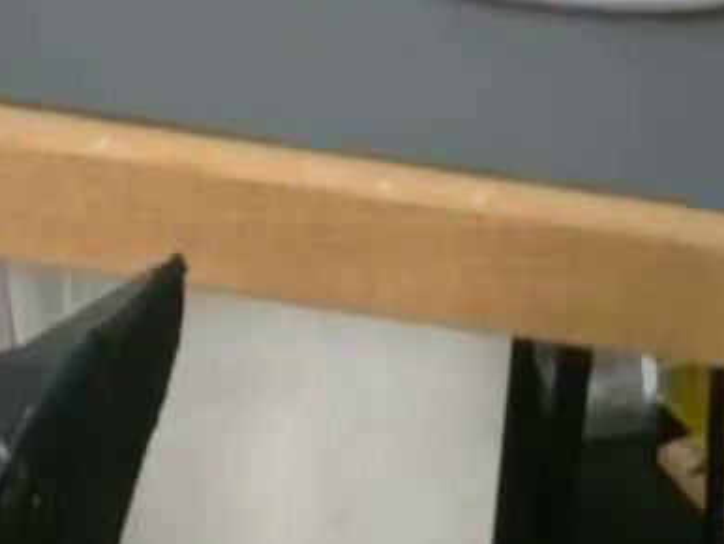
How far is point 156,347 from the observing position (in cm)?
12.4

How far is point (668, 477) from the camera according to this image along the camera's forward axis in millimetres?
1291

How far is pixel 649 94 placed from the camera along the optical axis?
24.8 centimetres

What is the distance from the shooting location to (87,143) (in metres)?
0.21

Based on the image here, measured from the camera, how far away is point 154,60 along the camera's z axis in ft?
0.79

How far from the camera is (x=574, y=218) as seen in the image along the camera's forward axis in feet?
0.64

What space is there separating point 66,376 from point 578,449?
3.816ft

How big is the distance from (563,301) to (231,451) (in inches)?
36.56

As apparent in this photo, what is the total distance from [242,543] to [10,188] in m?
0.96

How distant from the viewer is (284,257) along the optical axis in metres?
0.21

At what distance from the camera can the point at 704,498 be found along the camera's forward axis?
1.24 metres

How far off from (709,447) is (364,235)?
1.12m

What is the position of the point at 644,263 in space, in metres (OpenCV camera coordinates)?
(0.061, -0.001, 0.194)

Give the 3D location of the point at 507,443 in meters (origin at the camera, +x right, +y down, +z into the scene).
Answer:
(0.170, 0.149, 1.045)

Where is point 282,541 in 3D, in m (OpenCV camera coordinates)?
(-0.095, 0.247, 1.123)

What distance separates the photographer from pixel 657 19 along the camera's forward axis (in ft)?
0.99

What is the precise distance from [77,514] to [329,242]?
108mm

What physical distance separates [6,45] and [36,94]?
2.8 centimetres
